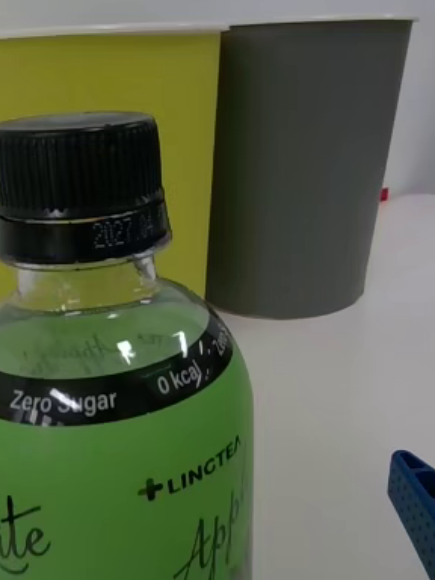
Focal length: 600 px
Query: What's the z-distance of pixel x=114, y=262 from the camera? Round it.
Result: ~10 centimeters
Query: Let me know whether the light green bin at pixel x=185, y=136 is farther from the camera than 81 centimeters. Yes or no?
Result: no
Query: How far is the gray bin at pixel x=305, y=174 from where the picture was taken? Round it.
Result: ~46 centimeters
Query: I'm trying to figure out if pixel x=46, y=55 or pixel x=340, y=145 is closer to the camera. Which?
Result: pixel x=46, y=55
Query: Estimate depth: pixel x=201, y=399. Round it.
Result: ~10 centimeters
Query: I need to know if pixel x=182, y=151 is closer than 70 centimeters to the camera. Yes or no?
Result: yes
Query: Which is the closer of the two, pixel x=281, y=381 or pixel x=210, y=272?
Result: pixel x=281, y=381
Query: Please estimate how far the gray bin at pixel x=305, y=174 lies from pixel x=182, y=151. Round it.
Result: ~14 centimeters
